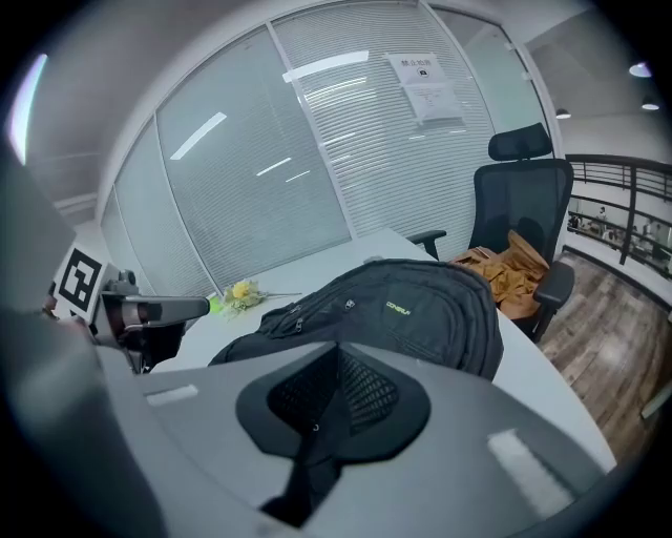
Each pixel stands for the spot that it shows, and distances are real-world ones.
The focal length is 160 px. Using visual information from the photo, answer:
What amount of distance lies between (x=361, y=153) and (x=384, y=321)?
2.609 ft

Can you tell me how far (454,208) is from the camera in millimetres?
761

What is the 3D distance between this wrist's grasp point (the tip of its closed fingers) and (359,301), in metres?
0.176

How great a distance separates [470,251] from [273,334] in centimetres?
92.8

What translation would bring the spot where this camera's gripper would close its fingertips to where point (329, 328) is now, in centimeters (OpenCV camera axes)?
(-1.0, 5.4, 15.4)

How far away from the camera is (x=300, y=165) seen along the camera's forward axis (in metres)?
0.722

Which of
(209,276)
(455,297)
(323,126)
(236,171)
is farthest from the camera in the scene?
(209,276)

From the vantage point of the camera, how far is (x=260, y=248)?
0.898 meters

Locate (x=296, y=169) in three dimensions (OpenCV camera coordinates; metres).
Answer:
(-0.218, -0.496, 0.731)

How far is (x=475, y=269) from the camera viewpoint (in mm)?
554

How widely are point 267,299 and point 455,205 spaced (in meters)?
1.051

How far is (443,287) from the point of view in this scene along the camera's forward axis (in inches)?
7.57

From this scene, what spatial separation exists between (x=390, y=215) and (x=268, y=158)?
719 mm

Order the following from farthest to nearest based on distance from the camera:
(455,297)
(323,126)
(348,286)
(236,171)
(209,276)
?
(209,276) > (236,171) > (323,126) > (348,286) > (455,297)

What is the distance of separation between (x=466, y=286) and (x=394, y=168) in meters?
0.763

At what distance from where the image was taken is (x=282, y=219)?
32.77 inches

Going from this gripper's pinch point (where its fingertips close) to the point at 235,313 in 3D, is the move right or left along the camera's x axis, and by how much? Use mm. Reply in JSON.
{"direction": "left", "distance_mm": 363}

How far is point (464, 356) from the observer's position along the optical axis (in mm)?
111

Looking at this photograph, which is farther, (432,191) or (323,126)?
(432,191)

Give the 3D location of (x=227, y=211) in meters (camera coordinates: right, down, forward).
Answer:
(-0.668, -0.325, 0.810)

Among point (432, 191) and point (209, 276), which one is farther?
point (209, 276)

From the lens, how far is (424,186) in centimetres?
73.3

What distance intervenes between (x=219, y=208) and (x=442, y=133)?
133.9 cm

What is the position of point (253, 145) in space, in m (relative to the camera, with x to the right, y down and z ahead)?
(-0.458, -0.648, 0.672)

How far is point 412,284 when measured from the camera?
0.238 m

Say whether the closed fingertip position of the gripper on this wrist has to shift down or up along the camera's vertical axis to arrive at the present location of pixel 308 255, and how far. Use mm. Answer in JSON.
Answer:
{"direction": "up", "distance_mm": 111}

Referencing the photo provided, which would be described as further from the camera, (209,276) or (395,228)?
(209,276)
